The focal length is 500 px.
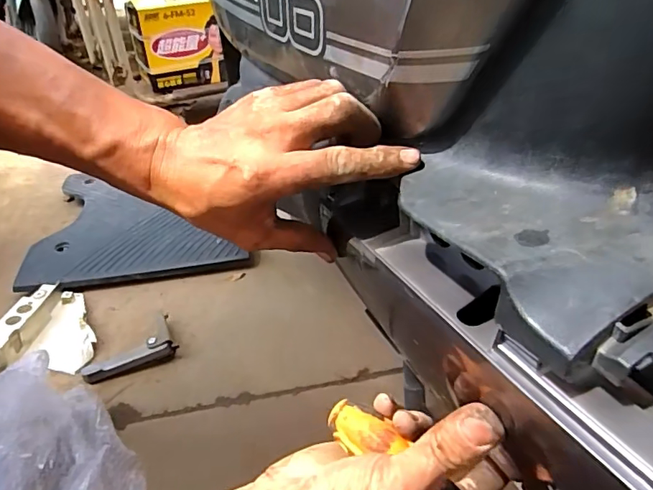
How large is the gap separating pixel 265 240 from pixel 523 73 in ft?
0.587

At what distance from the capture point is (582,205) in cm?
25.8

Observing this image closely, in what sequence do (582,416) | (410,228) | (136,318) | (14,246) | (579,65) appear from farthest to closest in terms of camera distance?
1. (14,246)
2. (136,318)
3. (410,228)
4. (579,65)
5. (582,416)

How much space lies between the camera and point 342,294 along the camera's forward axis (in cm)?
80.5

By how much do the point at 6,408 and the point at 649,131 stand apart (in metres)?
0.639

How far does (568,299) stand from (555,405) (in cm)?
4.4

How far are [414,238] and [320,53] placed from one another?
140 millimetres

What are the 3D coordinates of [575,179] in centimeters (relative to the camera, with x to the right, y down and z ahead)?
(12.7, -3.4, 26.5)

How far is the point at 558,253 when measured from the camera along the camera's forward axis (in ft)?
0.762

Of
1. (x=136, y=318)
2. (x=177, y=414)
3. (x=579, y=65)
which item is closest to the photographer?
(x=579, y=65)

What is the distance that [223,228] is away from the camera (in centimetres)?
32.2

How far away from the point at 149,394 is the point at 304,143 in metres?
0.490

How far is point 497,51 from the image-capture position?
0.256 m

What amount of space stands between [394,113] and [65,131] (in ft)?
0.688

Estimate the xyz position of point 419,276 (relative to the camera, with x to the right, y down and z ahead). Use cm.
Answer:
(5.4, 1.8, 29.7)

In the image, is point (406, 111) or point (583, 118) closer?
point (583, 118)

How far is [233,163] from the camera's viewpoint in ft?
0.967

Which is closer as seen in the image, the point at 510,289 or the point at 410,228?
the point at 510,289

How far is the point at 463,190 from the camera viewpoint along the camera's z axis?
282mm

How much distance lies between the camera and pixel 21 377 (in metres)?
0.546

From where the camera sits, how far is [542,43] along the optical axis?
24.4cm

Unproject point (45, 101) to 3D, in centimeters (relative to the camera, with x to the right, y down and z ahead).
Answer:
(-18.1, -9.3, 31.3)

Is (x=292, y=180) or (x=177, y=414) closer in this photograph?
(x=292, y=180)
